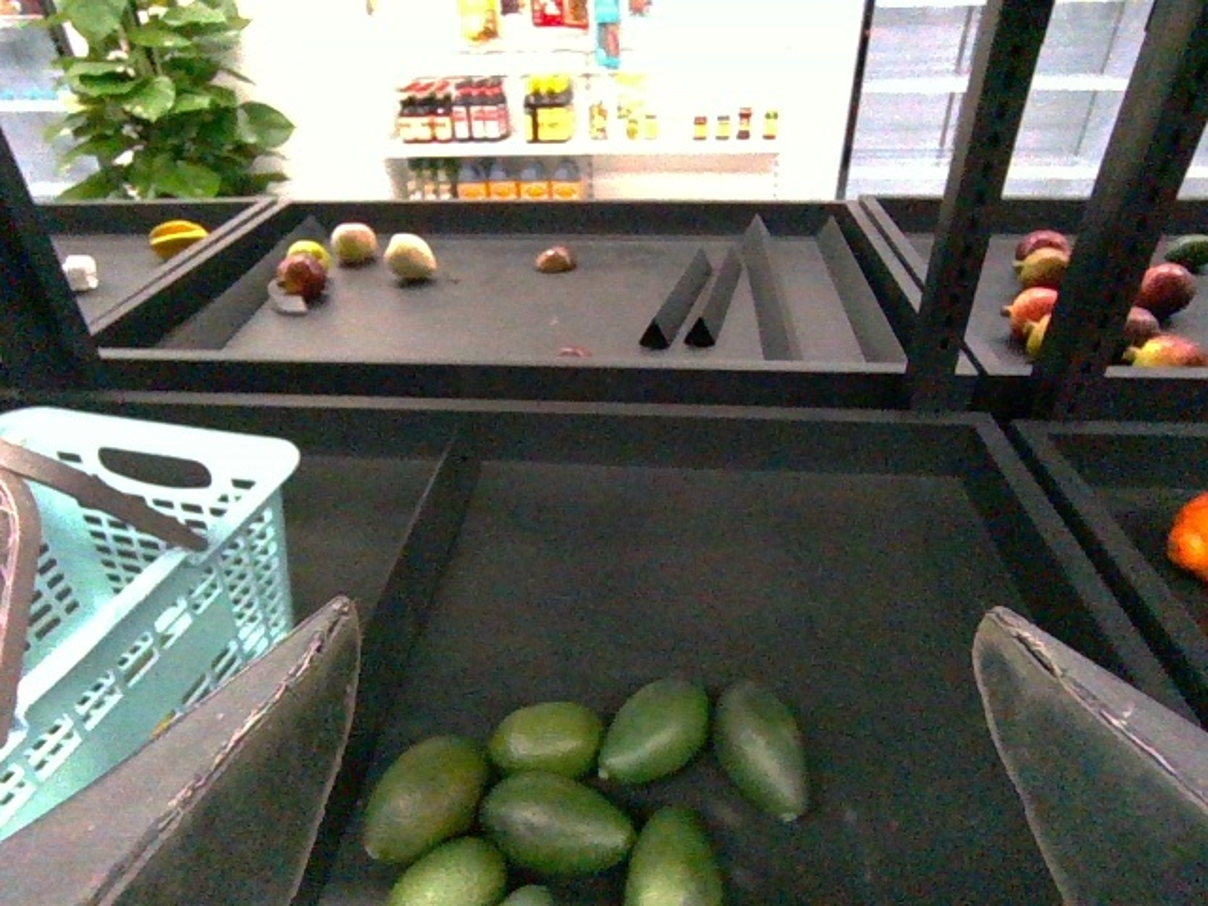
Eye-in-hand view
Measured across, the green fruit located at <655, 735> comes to three inches.
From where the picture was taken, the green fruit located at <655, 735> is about twenty inches away.
